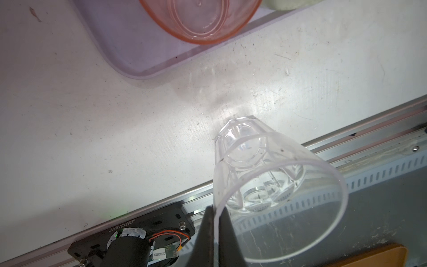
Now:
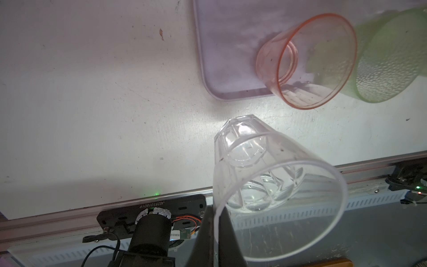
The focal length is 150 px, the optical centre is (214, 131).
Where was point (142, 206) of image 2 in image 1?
[112, 229]
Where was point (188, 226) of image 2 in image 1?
[174, 242]
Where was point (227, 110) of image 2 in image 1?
[163, 91]
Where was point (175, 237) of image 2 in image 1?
[161, 256]
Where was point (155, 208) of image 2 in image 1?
[124, 229]
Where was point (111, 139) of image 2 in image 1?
[43, 162]
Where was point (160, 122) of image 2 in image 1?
[88, 129]
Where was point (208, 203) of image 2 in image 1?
[189, 211]
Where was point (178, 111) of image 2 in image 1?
[103, 109]
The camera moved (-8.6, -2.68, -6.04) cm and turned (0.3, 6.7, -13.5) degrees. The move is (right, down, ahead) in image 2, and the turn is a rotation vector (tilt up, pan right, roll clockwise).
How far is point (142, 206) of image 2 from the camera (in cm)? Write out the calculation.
In image 1: (112, 229)
Lens distortion: small, but non-square pixels can throw off triangulation
Depth ≈ 27.3 cm
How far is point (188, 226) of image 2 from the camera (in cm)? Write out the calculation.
In image 1: (174, 242)
Lens distortion: small, but non-square pixels can throw off triangulation
Depth ≈ 30.7 cm
